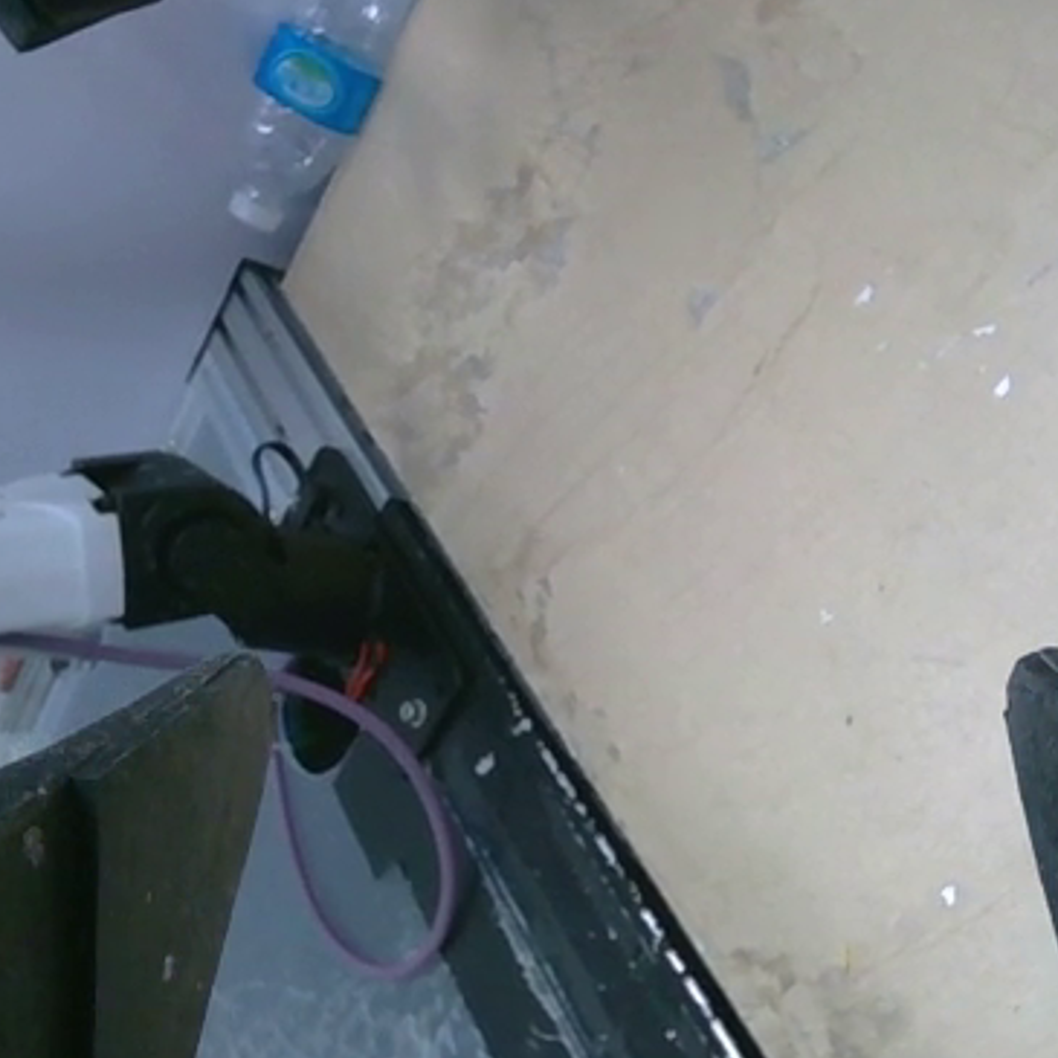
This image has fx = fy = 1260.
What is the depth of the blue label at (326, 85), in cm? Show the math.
Physical size ≈ 6.3 cm
Edge pixels: (266, 55), (369, 107)
Size in pixels = √((369 - 266)² + (107 - 55)²) = 115 px
Distance from the camera = focal length · physical size / size in pixels = 1260 · 6.3 / 115 = 69.0 cm
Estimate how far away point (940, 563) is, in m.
0.418
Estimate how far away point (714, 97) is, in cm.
53.2
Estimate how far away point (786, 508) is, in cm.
47.0
